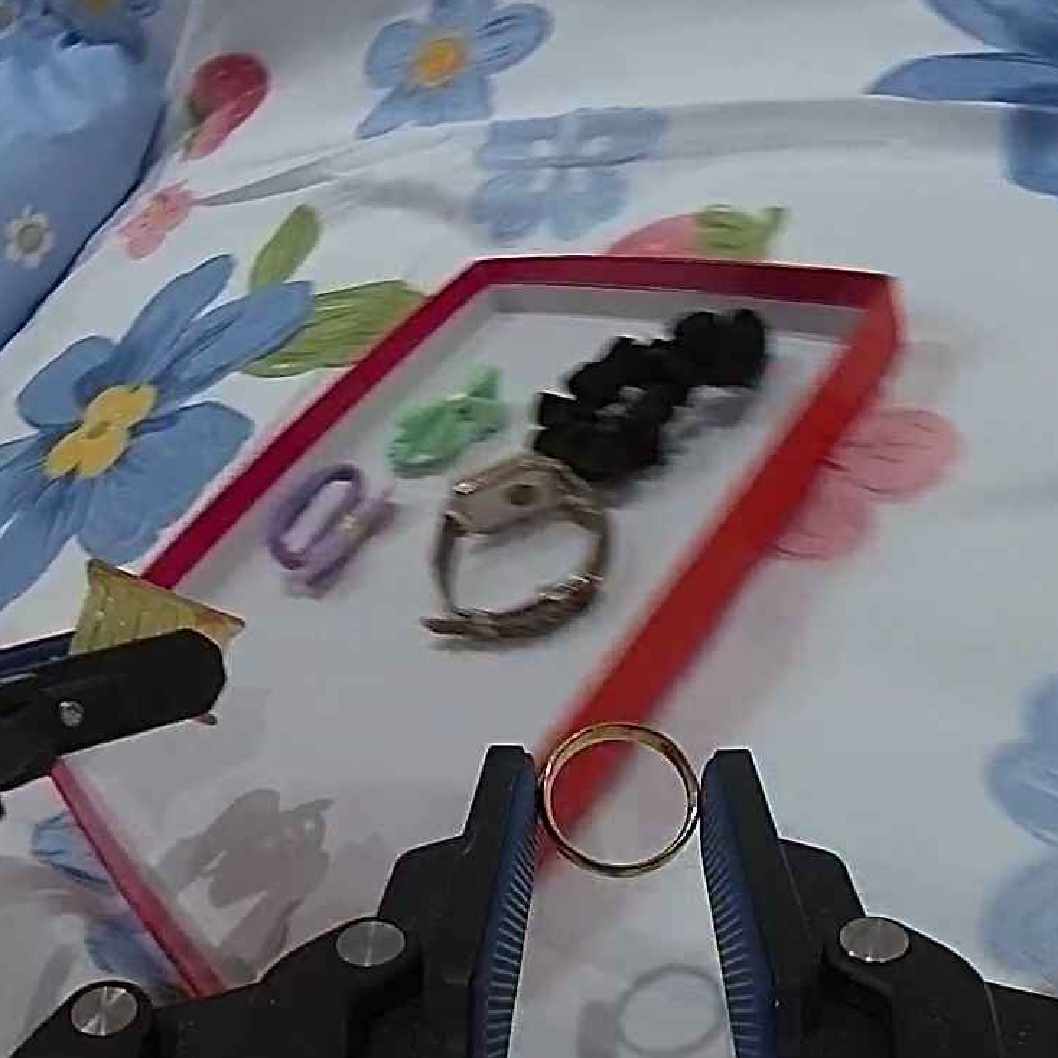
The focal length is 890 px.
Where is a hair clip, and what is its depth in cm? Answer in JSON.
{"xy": [435, 436], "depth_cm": 32.9}
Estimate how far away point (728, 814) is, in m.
0.103
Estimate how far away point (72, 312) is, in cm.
57.1
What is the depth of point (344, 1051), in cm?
6.1
